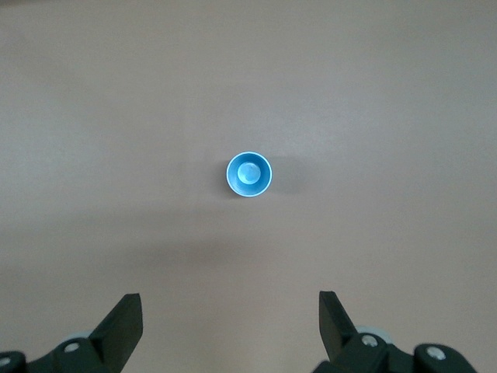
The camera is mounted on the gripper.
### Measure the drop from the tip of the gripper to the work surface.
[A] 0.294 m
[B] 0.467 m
[B]

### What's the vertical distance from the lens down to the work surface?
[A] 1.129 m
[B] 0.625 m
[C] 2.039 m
[B]

